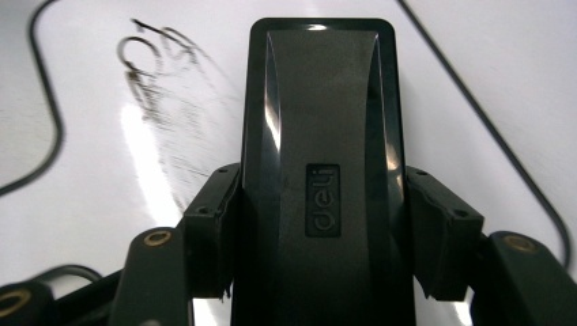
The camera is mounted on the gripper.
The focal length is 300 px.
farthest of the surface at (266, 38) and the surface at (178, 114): The surface at (178, 114)
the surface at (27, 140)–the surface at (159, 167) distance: 6.2 centimeters
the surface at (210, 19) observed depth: 13.7 centimeters
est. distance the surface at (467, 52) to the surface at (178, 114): 13.0 centimeters
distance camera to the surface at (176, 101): 12.6 centimeters
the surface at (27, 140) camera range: 12.7 centimeters
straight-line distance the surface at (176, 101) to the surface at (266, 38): 5.7 centimeters
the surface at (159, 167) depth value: 11.9 centimeters
